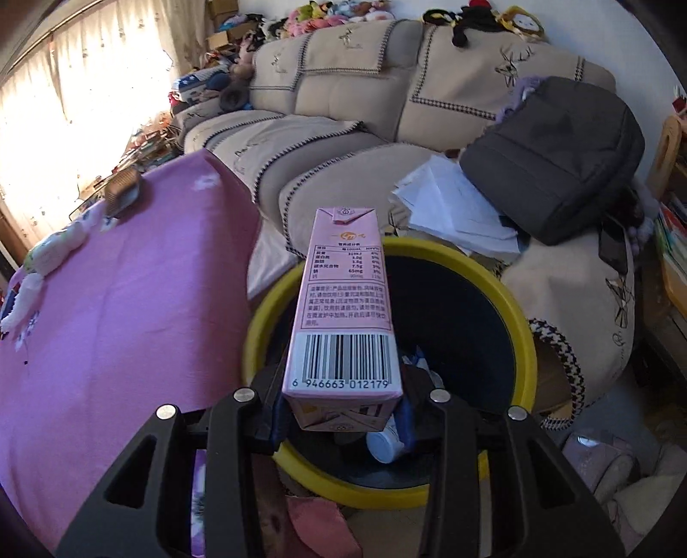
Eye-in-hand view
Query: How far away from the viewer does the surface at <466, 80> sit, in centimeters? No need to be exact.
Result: approximately 62 centimeters
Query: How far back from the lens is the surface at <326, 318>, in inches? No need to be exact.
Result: approximately 4 inches
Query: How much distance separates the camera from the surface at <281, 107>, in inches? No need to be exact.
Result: approximately 53 inches
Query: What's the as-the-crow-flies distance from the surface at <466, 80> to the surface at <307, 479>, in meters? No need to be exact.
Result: approximately 1.03 meters
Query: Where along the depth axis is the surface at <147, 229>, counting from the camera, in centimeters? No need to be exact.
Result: approximately 24 centimeters
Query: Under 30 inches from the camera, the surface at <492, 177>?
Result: yes
